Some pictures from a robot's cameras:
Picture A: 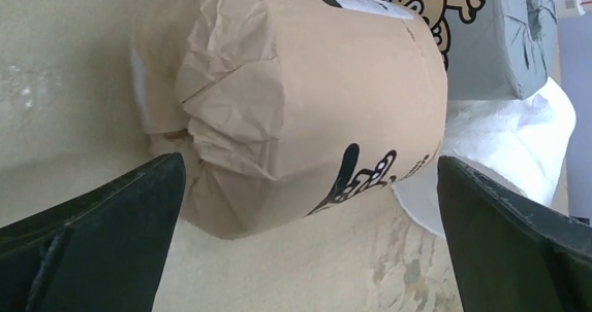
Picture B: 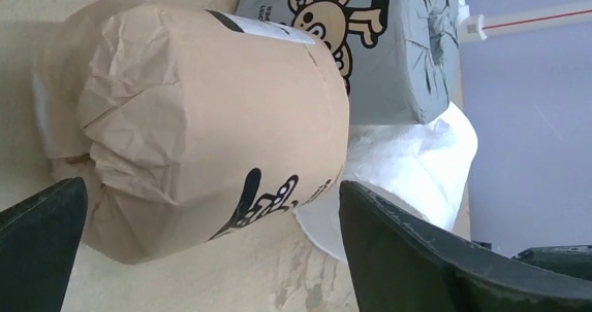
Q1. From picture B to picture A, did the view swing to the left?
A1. Yes.

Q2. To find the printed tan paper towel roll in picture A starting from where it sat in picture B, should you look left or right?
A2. Right.

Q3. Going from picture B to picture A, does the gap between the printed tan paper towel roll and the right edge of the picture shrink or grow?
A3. Shrink.

